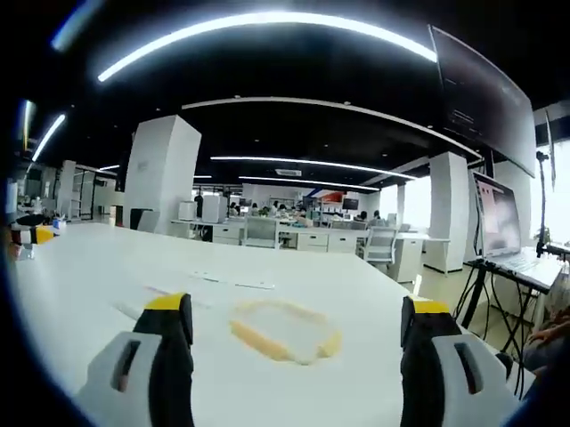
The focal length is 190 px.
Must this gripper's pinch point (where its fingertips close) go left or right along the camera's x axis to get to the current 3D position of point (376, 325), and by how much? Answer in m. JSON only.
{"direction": "right", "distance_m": 0.168}

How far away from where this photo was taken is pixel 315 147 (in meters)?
4.412

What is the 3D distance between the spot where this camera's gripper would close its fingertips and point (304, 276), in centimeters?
58.2

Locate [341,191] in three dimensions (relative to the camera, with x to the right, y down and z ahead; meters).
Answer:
(1.296, -0.703, 5.123)

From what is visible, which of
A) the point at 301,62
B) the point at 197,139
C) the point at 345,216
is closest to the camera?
the point at 301,62

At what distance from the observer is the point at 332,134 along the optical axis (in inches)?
145.90

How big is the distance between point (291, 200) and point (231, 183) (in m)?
1.849

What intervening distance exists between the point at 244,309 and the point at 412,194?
247.43 inches

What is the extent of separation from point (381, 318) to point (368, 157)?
492.1 cm

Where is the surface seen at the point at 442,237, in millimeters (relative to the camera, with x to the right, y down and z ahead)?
(3240, 447, 3203)

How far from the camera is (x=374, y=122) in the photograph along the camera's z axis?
297.3 centimetres

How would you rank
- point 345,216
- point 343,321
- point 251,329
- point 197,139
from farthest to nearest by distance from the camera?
point 345,216, point 197,139, point 343,321, point 251,329

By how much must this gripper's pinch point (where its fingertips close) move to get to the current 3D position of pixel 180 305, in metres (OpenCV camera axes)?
(-0.071, -0.009, -0.052)

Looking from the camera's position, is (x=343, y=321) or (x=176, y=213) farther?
(x=176, y=213)

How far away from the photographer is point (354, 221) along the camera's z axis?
439.0cm

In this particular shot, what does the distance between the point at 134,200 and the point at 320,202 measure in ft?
14.556

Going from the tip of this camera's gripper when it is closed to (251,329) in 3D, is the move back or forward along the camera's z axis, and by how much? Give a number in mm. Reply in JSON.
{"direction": "forward", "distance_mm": 165}

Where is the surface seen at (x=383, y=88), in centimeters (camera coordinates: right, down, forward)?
(125.4, -182.8, 199.6)

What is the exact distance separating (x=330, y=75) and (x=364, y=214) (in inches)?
145.75

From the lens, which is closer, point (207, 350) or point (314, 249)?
point (207, 350)

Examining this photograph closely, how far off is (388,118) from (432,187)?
229.0 cm

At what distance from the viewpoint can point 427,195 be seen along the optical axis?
4479mm

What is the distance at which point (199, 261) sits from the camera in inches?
27.65

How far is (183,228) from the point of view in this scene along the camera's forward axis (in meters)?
3.248

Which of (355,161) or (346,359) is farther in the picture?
(355,161)

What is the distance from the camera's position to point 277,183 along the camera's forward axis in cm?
512.8

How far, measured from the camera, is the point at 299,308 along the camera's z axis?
426 mm
